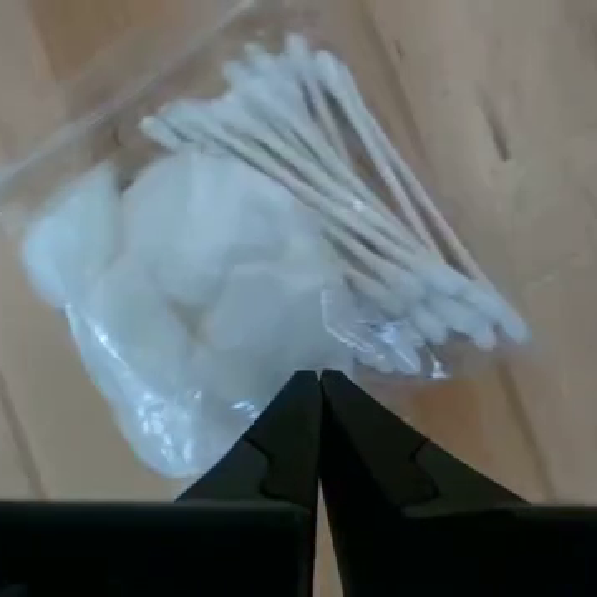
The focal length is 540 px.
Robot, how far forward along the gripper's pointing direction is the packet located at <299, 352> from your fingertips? 12 millimeters.
